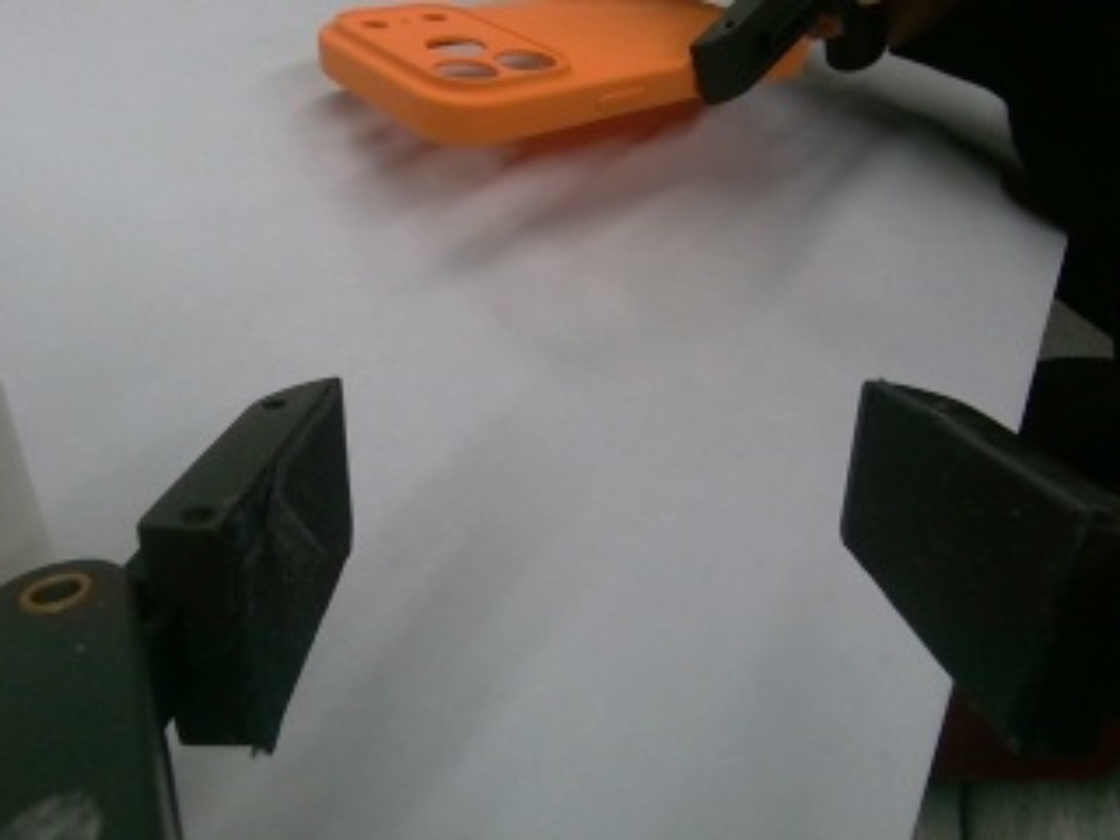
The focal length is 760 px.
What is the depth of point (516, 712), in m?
0.147
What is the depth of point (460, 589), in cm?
15.7
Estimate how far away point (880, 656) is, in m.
0.178
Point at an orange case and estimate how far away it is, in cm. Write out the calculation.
Pixel: (509, 71)
Edges: (334, 77), (691, 66)
Apparent span = √((691 − 334)² + (77 − 66)²) = 357 px
Real span ≈ 10.2 cm
Depth = focal length × real span ÷ apparent span = 760 × 10.2 ÷ 357 = 21.7 cm
